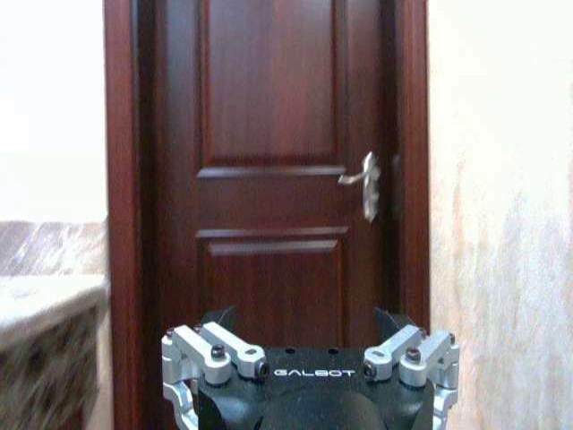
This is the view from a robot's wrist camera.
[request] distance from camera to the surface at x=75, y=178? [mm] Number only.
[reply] 781
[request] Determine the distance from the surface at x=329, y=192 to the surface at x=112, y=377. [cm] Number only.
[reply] 71.3
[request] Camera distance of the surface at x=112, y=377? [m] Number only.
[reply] 0.757
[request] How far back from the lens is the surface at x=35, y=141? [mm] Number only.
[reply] 763
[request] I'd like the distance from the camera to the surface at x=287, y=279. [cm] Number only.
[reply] 90.4
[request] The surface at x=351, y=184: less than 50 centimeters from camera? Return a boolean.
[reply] false
